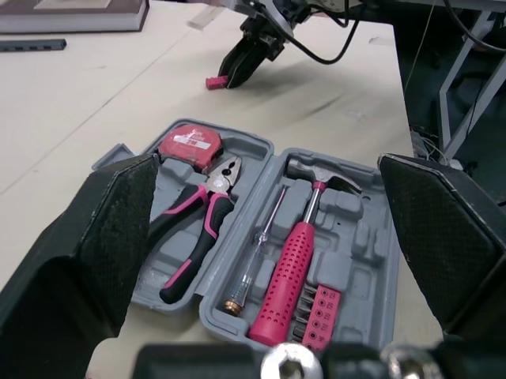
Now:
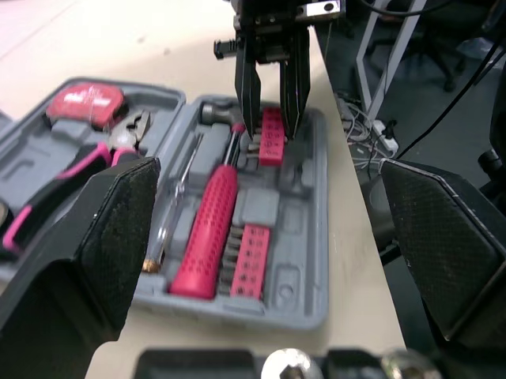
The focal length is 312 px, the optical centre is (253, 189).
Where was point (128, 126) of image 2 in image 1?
[223, 171]
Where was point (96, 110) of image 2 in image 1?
[198, 152]
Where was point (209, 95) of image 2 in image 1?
[296, 149]
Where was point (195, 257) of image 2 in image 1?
[273, 306]
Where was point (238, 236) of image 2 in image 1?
[311, 294]
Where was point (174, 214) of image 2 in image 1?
[257, 262]
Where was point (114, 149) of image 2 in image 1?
[211, 192]
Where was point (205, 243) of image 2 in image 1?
[283, 297]
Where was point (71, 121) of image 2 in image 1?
[178, 161]
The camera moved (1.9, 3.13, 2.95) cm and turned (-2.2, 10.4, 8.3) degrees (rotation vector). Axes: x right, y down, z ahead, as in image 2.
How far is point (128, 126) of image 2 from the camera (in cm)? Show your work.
Match in image 1: (223, 171)
Lens distortion: small
Without the rotation = (223, 171) rotated by (2.2, -10.4, -8.3) degrees = (161, 167)
Shift in y = 167 - 126 = 41 px
Pixels from centre = 167 - 189 = -22 px
Depth = (focal length * move down - pixels from centre * move ahead) / shift = (312 * 3.13 - (-22) * 2.95) / 41 = (976.56 - (-64.9)) / 41 = 1041.46 / 41 = 25.4 cm
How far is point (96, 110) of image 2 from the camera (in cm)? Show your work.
Match in image 1: (198, 152)
Lens distortion: small
Without the rotation = (198, 152) rotated by (2.2, -10.4, -8.3) degrees = (131, 151)
Shift in y = 151 - 110 = 41 px
Pixels from centre = 151 - 189 = -38 px
Depth = (focal length * move down - pixels from centre * move ahead) / shift = (312 * 3.13 - (-38) * 2.95) / 41 = (976.56 - (-112.1)) / 41 = 1088.66 / 41 = 26.6 cm
